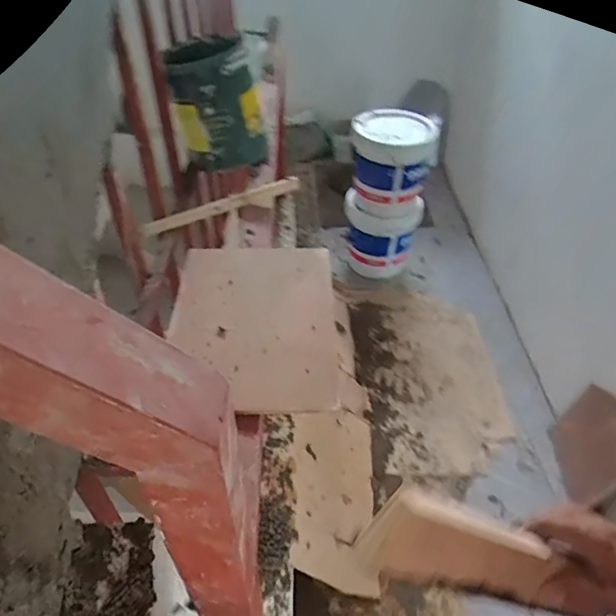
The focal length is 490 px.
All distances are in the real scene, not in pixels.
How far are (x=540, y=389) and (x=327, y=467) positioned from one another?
912 mm

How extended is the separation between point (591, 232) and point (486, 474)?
0.908 metres

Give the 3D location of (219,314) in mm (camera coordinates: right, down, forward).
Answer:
(-116, 9, 642)

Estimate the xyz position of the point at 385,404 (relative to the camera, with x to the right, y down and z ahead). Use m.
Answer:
(0.270, 0.336, 1.720)

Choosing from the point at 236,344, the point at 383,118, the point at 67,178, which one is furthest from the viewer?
the point at 383,118

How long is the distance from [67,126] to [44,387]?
351 millimetres

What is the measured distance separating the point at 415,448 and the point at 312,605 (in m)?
0.573

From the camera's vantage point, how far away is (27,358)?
0.203m

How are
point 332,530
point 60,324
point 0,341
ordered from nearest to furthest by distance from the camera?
point 0,341 < point 60,324 < point 332,530

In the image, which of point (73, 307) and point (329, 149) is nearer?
point (73, 307)

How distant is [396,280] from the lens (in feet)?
6.886

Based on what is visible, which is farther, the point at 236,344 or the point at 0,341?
the point at 236,344

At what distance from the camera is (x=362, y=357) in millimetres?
1823

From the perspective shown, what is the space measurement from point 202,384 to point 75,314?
75 millimetres

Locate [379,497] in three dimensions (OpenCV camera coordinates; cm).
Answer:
(21.1, 56.2, 145.6)

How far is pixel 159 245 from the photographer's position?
2.792ft

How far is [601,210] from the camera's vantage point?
0.764 metres

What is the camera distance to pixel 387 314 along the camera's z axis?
78.68 inches

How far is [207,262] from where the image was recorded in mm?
713

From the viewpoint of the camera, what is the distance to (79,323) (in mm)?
230

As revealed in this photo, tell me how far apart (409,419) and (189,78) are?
4.060 feet

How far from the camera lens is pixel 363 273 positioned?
2139mm

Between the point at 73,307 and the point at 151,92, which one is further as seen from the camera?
the point at 151,92
